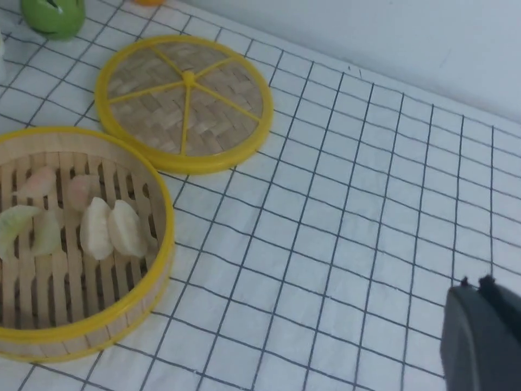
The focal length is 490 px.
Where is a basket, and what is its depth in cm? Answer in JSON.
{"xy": [159, 256], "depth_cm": 45.0}
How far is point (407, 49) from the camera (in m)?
0.70
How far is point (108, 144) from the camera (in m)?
0.51
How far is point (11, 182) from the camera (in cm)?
50.3
